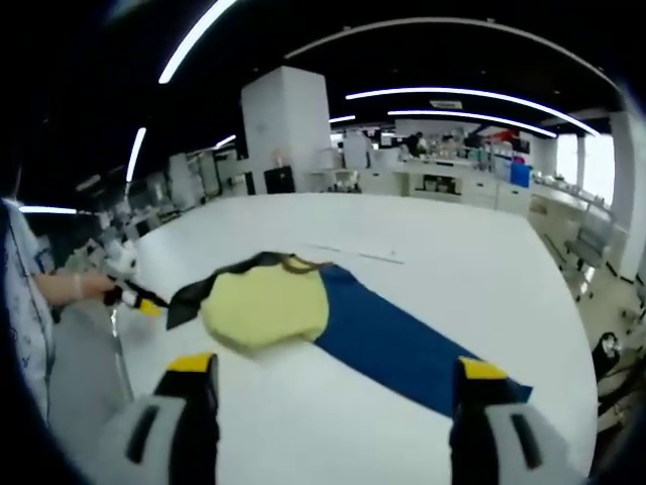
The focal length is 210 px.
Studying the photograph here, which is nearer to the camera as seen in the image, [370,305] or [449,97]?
[370,305]

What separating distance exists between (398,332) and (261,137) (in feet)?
11.005

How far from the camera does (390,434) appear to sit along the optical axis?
0.163m

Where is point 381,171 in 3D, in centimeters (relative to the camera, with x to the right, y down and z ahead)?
(55.1, -100.5, 222.4)

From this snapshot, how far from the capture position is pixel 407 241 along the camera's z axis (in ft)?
1.845

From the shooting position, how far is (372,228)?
0.670m

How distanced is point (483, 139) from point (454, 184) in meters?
2.283

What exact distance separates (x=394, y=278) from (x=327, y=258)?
180 mm

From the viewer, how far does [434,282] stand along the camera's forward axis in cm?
39.9

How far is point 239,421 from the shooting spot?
0.623ft

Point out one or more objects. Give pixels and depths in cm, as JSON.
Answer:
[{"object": "yellow panel", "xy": [267, 306], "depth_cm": 35.7}, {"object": "blue strip", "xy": [404, 345], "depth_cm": 27.9}]

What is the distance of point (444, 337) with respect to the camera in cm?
27.6

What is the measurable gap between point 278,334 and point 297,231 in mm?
475

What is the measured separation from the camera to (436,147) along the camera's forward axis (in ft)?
15.379

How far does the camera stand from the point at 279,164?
277.1cm

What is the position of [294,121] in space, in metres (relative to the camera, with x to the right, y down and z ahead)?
(-0.524, -1.907, 2.463)

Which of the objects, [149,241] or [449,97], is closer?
[149,241]

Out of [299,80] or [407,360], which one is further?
[299,80]
